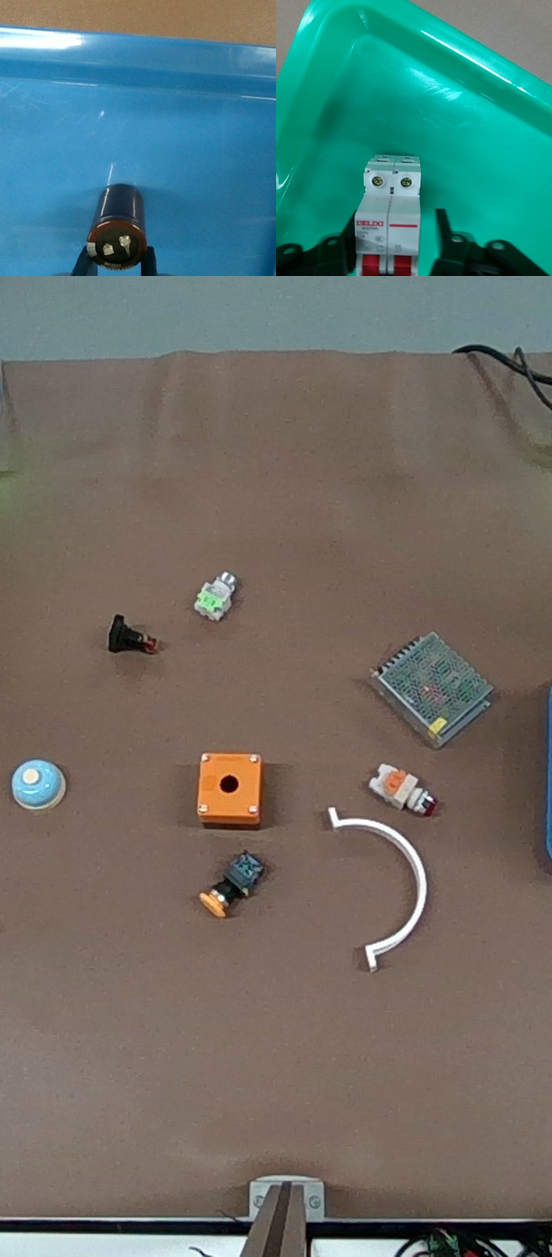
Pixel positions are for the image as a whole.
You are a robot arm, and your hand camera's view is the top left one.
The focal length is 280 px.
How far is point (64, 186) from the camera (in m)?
0.175
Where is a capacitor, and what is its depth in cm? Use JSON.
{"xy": [118, 221], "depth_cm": 13.4}
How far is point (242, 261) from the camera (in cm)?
19.7
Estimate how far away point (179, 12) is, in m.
0.145
